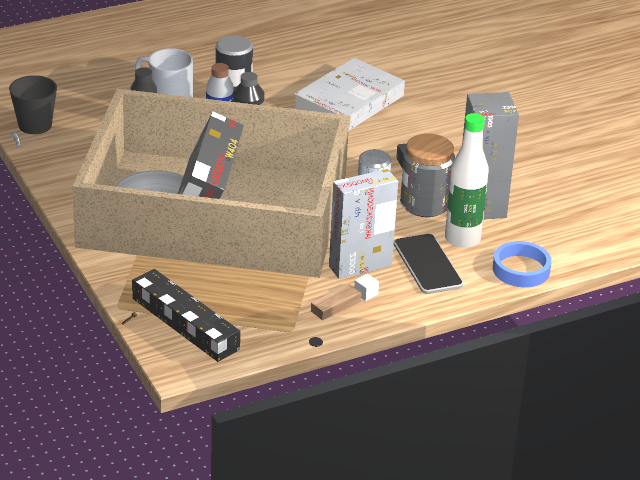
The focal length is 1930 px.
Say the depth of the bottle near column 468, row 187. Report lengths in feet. about 10.1ft
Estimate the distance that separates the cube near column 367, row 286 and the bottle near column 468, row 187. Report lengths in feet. about 0.8ft
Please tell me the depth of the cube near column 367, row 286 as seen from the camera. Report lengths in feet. about 9.9ft
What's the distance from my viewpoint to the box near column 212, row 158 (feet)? about 10.1ft
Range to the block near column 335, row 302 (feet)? about 9.8ft
